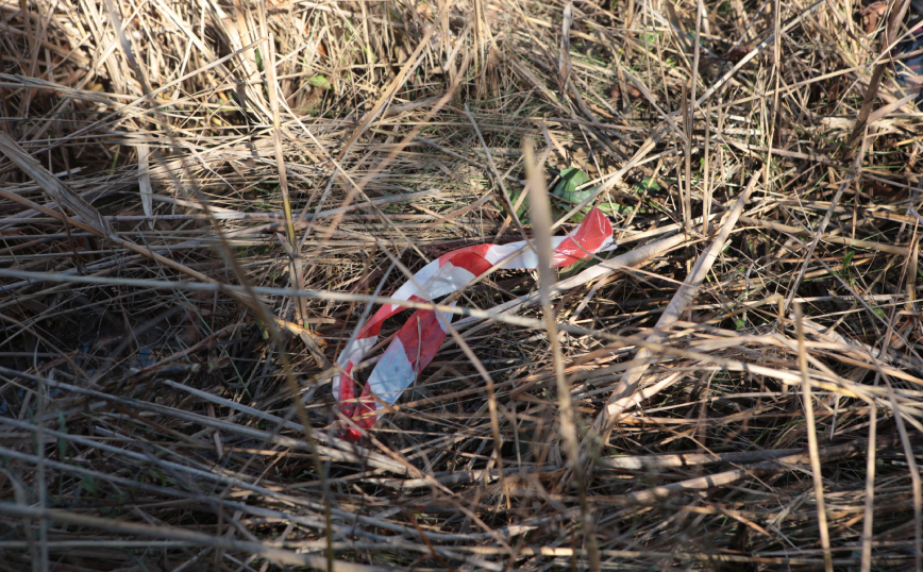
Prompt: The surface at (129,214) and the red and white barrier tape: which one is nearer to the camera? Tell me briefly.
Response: That's the red and white barrier tape.

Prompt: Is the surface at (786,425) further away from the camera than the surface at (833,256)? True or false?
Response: False.

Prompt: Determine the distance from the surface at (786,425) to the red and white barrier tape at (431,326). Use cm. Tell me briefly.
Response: The distance is about 53.2cm.

